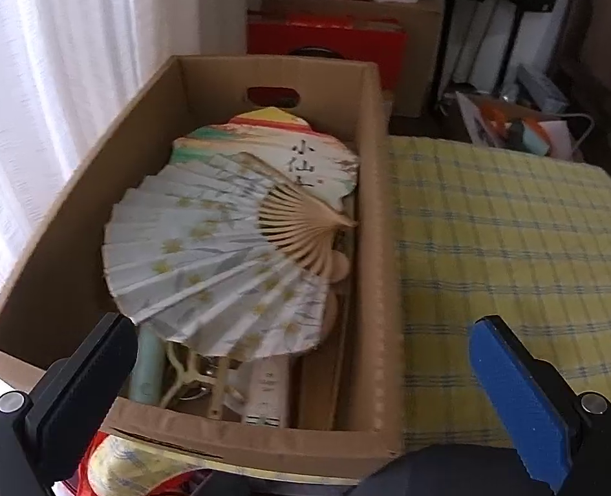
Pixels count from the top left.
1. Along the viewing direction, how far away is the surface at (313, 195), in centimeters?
35.3 cm.
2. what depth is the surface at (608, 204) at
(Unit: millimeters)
438 mm.
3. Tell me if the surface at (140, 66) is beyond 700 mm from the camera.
No.
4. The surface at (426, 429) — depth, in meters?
0.260 m.
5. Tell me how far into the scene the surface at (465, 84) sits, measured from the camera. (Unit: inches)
40.5 in.
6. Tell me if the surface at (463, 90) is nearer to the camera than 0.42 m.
No.
